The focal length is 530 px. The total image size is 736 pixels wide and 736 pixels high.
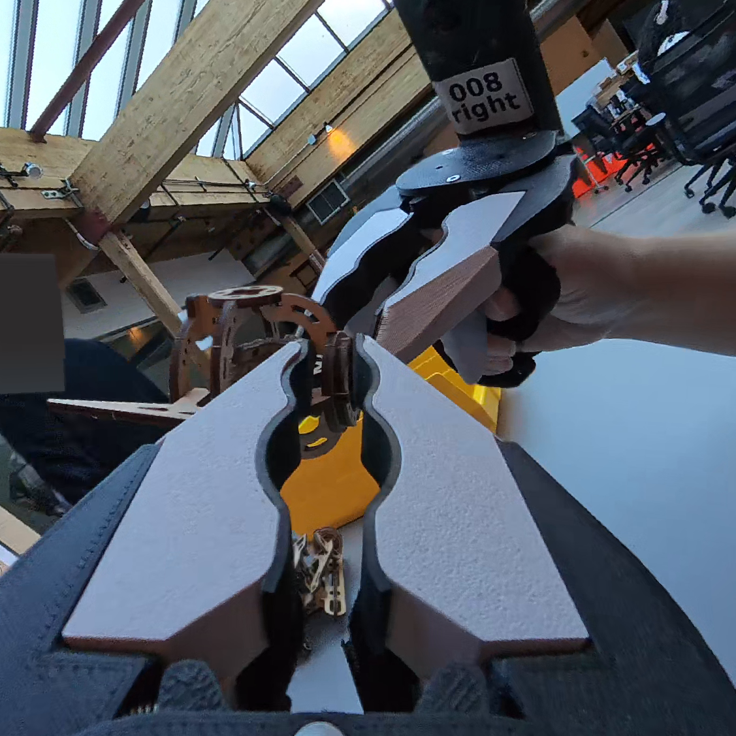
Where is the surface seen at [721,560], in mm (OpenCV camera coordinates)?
(170, 94, 263)

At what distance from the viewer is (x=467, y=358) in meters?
0.204

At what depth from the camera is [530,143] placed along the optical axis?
0.773ft

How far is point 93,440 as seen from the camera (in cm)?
124.4

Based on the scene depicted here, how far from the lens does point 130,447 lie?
1.265 meters

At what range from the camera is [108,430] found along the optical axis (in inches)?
50.01

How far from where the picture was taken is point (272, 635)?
0.075 m

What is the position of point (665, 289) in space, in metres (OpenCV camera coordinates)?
(0.149, -0.039, 0.279)

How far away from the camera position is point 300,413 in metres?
0.126

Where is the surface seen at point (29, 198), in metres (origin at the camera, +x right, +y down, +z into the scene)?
(-2.870, -1.416, 4.312)

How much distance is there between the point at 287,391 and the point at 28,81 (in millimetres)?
6163

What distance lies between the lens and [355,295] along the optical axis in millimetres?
207

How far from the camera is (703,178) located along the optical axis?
407.5 cm
